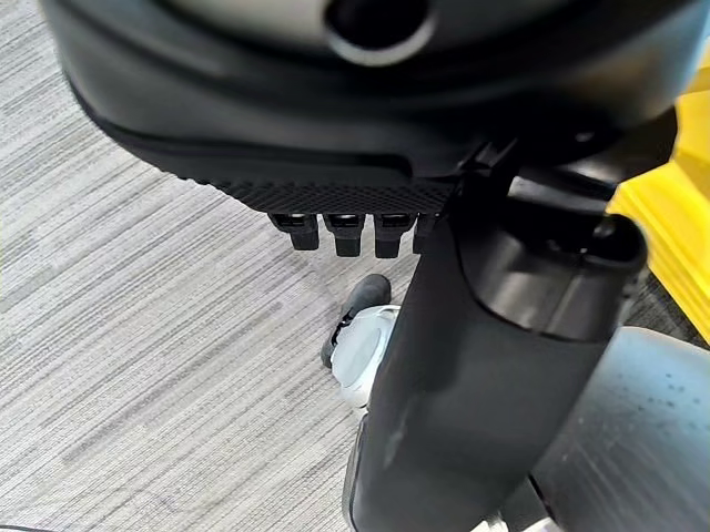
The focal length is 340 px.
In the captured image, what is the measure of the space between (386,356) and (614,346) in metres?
0.063

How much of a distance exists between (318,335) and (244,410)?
0.568 ft

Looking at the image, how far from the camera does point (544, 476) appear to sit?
3.55 inches

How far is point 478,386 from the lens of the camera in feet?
0.277

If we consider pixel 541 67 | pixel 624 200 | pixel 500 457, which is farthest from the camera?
pixel 624 200

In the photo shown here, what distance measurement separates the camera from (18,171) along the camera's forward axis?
0.560m

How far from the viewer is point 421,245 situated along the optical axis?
0.606 ft

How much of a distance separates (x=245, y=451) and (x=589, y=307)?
24.31 inches

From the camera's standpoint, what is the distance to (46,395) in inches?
21.49

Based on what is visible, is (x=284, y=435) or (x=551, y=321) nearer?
(x=551, y=321)

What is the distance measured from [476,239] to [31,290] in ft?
2.491

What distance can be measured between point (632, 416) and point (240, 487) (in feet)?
2.075

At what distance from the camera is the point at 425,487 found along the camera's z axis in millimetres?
104

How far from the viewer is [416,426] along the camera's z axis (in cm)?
9.6

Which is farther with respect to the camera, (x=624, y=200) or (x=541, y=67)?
(x=624, y=200)

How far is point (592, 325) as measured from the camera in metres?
0.067

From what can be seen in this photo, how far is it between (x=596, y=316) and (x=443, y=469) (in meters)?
0.063

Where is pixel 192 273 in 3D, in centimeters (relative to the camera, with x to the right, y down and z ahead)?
(-29.8, -0.9, 56.6)

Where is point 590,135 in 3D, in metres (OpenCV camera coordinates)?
(0.039, -0.026, 0.060)

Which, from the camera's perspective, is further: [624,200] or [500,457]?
[624,200]

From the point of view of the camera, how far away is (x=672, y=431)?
0.229 ft

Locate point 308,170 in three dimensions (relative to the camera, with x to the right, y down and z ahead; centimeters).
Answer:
(-1.3, -2.4, 7.3)

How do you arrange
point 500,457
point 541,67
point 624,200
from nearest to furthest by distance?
1. point 541,67
2. point 500,457
3. point 624,200
